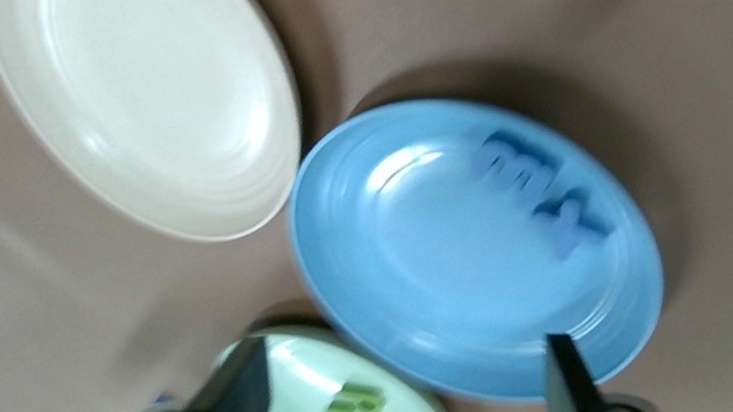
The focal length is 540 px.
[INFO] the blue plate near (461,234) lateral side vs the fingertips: right
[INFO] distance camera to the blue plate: 296 mm
